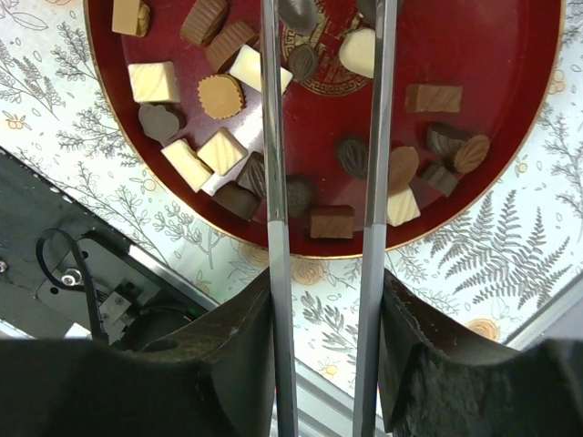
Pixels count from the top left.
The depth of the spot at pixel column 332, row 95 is 28 cm.
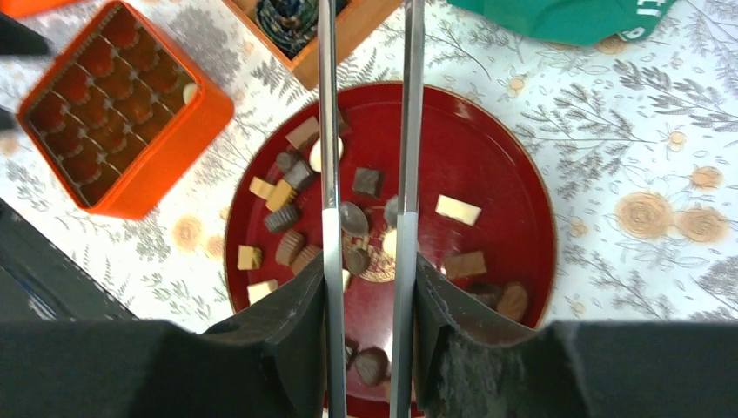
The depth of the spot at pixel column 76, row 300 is 43 cm.
